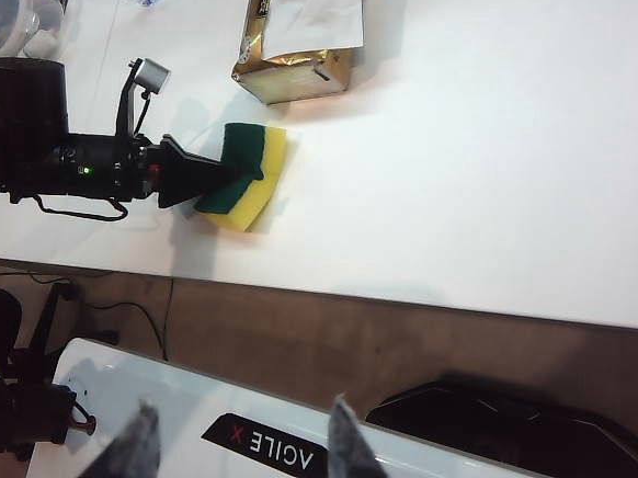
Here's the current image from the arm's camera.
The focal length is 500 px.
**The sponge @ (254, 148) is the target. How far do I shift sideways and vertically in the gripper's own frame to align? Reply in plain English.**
Move the gripper 3.4 cm left and 10.8 cm down.

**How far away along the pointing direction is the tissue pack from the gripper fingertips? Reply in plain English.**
Estimated 36.6 cm.

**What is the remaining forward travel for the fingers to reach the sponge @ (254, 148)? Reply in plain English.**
Estimated 36.1 cm.

